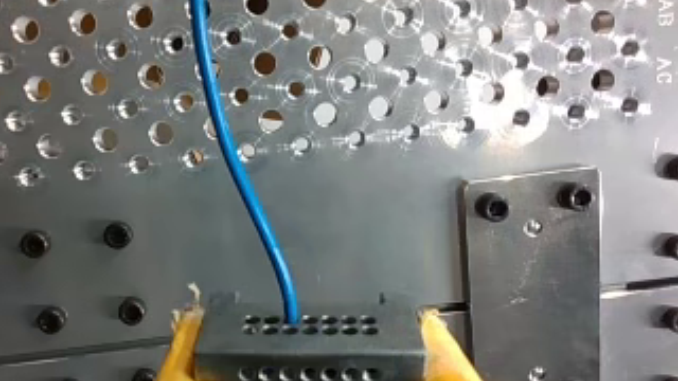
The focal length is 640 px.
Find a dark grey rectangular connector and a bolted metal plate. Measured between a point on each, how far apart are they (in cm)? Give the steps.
Dark grey rectangular connector: pixel (348, 354), depth ≈ 10.8 cm
Bolted metal plate: pixel (532, 248), depth ≈ 24.1 cm
Difference across the image ≈ 8.2 cm
Depth difference = 24.1 − 10.8 = 13.3 cm
Distance = √(difference across the image² + depth difference²) = √(8.2² + 13.3²) = 15.6 cm
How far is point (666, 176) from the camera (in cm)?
24.1
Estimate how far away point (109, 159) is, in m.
0.232
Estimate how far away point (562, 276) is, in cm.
24.4
